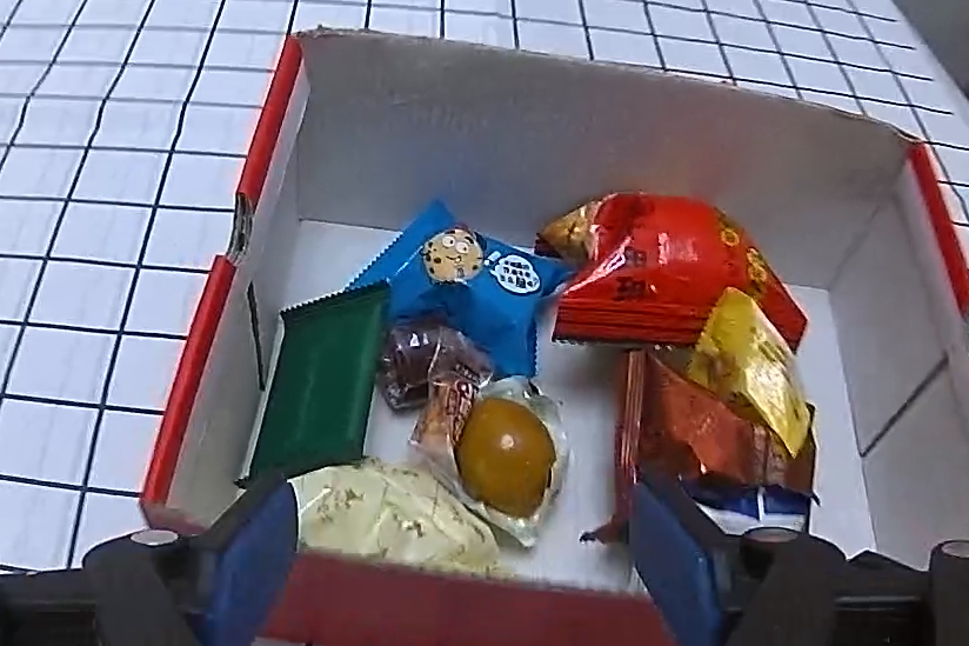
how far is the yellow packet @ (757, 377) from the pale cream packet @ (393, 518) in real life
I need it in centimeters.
Around 14.6 cm.

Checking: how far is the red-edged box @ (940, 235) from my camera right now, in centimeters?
Around 32.2 cm.

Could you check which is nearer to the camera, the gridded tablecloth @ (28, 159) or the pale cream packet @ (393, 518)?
The pale cream packet.

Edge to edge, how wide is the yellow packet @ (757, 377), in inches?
Around 1.3 in.

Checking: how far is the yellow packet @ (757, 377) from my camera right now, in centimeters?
Around 32.0 cm.

